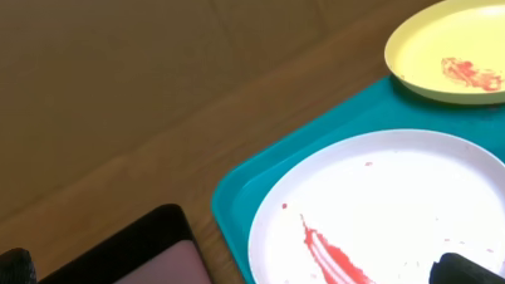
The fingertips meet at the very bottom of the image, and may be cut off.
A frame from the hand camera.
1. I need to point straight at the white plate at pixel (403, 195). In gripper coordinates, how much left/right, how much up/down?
right by 0.130m and down by 0.112m
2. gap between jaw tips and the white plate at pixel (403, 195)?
about 0.253m
